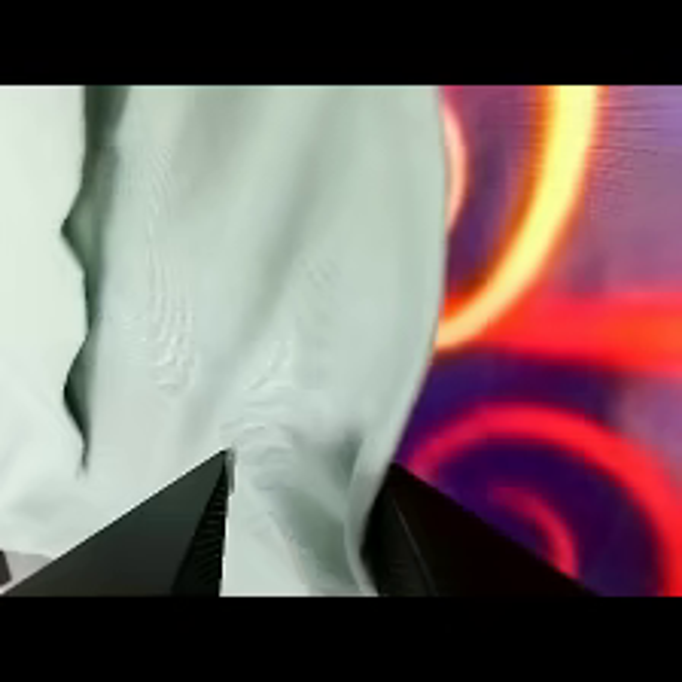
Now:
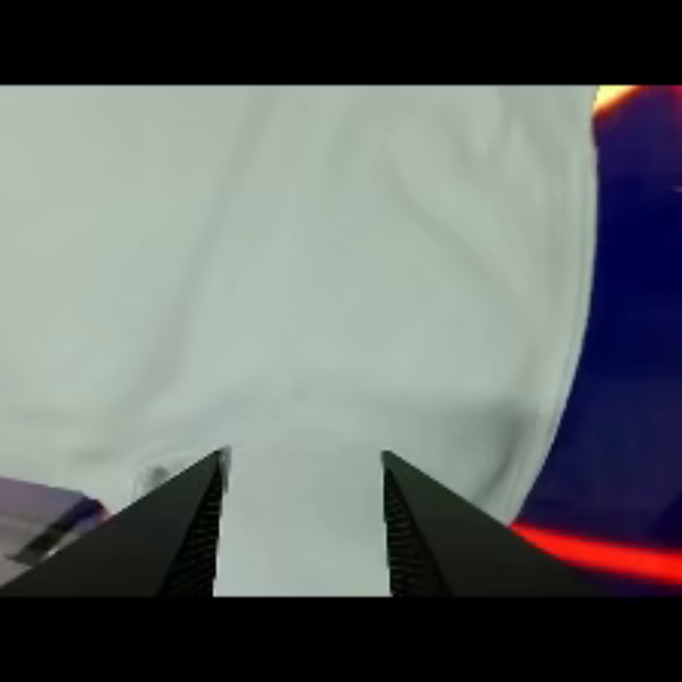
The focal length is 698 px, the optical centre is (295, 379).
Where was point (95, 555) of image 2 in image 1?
on the gripper
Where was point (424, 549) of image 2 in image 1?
on the gripper
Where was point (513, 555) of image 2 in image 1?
on the gripper
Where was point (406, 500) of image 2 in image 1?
on the gripper
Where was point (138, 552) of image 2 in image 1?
on the gripper
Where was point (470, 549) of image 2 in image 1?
on the gripper
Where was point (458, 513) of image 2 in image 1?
on the gripper
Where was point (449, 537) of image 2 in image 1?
on the gripper
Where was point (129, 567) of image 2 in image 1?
on the gripper
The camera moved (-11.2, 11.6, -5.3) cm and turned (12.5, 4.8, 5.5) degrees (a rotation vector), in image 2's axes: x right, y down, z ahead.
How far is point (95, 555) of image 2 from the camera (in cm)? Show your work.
Match in image 1: it moves with the camera, so can't triangulate
Depth ≈ 13.5 cm
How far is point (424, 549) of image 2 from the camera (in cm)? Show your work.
Match in image 1: it moves with the camera, so can't triangulate
Depth ≈ 15.3 cm
